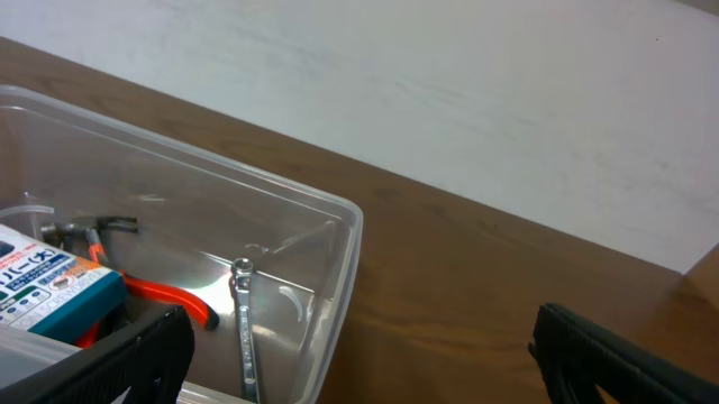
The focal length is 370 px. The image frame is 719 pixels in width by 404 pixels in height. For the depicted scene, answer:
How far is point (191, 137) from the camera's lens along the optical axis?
515mm

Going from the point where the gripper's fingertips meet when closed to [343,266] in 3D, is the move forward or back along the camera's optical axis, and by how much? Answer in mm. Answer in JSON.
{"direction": "forward", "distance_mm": 147}

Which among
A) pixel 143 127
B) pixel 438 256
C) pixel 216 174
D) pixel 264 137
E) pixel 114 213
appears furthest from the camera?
pixel 264 137

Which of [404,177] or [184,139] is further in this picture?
[404,177]

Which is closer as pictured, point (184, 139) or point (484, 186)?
point (184, 139)

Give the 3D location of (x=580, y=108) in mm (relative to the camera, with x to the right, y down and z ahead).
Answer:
(326, -134, 526)

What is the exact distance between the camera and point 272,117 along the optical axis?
1.990 ft

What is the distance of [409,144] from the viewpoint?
1.942 feet

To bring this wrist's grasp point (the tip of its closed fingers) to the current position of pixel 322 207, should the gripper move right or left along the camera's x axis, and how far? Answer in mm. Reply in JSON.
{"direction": "left", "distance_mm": 26}

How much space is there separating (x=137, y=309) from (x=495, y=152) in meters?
0.516

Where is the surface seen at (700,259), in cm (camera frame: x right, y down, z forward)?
(58.1, 10.0, 60.9)

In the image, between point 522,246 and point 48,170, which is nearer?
point 48,170

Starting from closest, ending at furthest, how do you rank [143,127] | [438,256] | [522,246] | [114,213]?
[114,213], [438,256], [143,127], [522,246]

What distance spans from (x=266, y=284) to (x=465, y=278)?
23.1 centimetres

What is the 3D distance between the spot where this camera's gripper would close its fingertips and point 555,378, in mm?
49

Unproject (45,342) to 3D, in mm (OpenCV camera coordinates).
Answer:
(-121, 56, 141)

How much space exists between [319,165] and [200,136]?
177 millimetres

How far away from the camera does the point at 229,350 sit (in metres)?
0.264

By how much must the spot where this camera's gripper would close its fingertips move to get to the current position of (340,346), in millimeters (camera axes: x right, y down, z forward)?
(-12, 84, 202)

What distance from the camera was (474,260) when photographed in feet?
1.524

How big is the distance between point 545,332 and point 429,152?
520 mm

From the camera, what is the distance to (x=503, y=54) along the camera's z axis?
508 millimetres

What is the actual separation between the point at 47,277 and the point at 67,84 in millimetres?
455

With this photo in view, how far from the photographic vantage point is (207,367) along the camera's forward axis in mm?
249

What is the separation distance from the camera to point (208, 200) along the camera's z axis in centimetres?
31.2

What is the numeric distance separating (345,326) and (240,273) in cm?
10.4

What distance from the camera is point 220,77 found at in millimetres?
588
